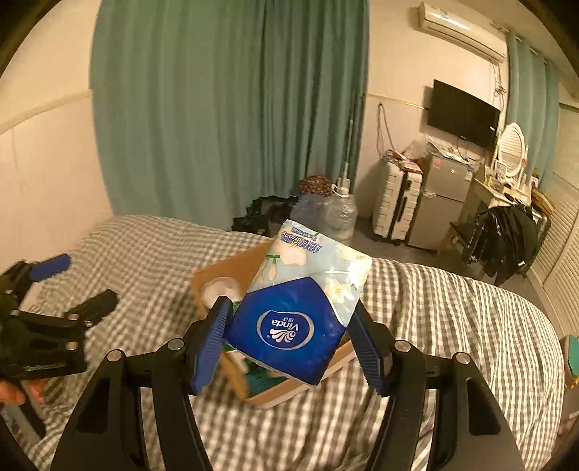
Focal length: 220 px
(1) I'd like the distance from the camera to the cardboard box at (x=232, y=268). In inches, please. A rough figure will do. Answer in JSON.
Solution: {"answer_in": 15}
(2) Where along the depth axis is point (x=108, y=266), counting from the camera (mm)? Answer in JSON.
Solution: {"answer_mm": 441}
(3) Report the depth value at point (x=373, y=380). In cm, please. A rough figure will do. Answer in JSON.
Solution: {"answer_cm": 7}
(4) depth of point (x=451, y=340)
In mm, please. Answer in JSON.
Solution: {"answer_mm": 291}
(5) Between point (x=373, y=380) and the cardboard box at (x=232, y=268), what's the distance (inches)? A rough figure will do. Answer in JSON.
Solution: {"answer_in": 13}
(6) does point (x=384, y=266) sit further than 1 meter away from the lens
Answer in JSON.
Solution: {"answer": false}
